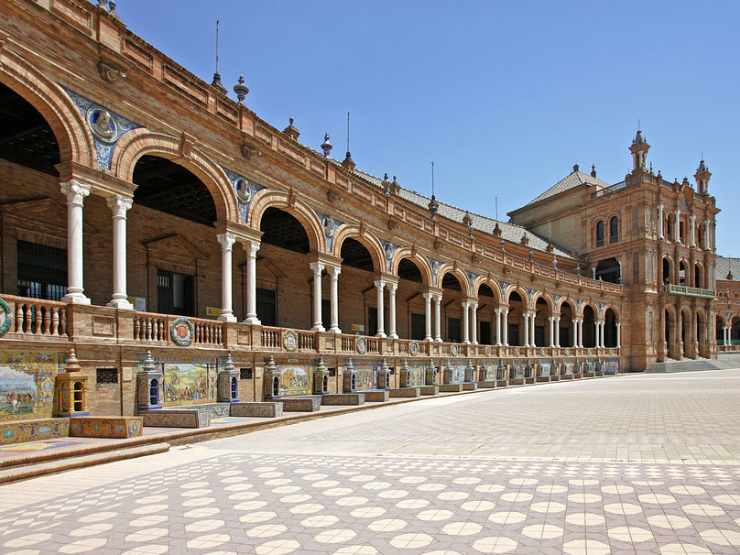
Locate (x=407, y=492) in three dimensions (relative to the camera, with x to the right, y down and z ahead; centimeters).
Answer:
(41, 236, 624)

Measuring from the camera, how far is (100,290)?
16611 millimetres

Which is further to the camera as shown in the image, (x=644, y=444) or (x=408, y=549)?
(x=644, y=444)

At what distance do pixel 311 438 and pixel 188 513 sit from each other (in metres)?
5.52

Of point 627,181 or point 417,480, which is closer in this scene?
point 417,480

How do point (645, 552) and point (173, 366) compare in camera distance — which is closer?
point (645, 552)

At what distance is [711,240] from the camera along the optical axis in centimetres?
5878

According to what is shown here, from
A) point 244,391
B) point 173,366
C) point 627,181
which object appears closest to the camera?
point 173,366

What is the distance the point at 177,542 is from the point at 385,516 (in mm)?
1852

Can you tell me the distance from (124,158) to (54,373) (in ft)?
16.8

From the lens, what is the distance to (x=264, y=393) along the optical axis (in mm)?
16667

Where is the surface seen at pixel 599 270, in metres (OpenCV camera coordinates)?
(22.70, -0.68, 55.79)

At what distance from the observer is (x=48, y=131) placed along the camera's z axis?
525 inches

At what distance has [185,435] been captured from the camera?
35.1 feet

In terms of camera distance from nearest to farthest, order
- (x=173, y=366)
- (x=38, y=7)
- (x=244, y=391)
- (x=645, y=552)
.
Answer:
(x=645, y=552) → (x=38, y=7) → (x=173, y=366) → (x=244, y=391)

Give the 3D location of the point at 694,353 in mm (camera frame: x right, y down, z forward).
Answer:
(31678, 7458, 54851)

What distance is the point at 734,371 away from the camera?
44461 millimetres

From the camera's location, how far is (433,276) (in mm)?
28385

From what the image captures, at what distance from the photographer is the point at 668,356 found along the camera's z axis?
5341 cm

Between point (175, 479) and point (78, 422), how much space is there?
371 centimetres

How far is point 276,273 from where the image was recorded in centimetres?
2437

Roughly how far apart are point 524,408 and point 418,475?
9.55m

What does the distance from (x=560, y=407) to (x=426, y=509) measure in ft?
38.4
